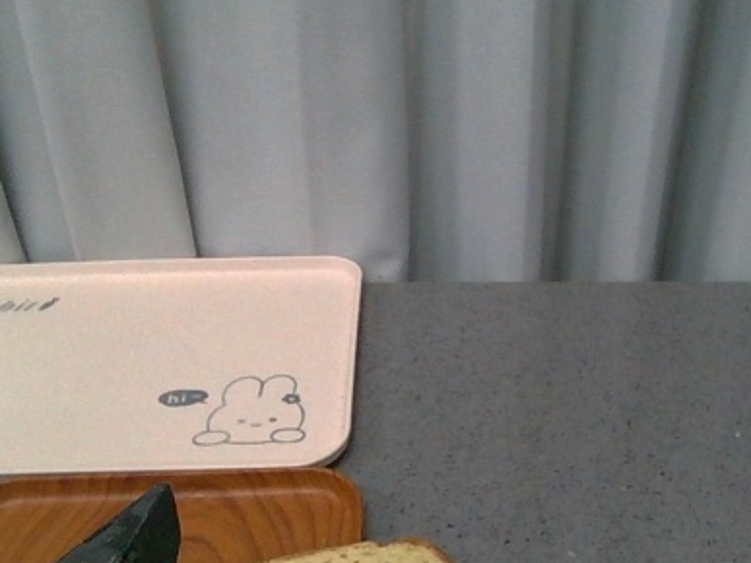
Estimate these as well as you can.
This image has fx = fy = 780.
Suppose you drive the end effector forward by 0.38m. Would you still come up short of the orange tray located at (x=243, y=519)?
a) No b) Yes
a
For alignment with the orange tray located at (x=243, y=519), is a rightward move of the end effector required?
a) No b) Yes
a
